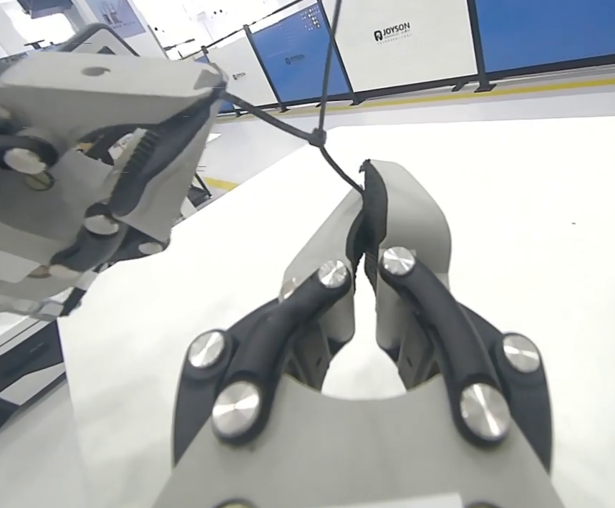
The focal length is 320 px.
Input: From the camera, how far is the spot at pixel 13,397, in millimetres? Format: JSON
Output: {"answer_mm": 1709}
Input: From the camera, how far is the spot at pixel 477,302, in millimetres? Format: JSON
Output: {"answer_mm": 236}
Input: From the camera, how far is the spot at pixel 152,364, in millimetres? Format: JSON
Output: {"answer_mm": 369}
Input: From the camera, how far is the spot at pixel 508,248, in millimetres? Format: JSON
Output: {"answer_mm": 251}
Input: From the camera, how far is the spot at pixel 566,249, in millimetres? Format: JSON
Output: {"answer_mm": 222}
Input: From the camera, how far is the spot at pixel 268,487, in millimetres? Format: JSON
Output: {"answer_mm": 61}
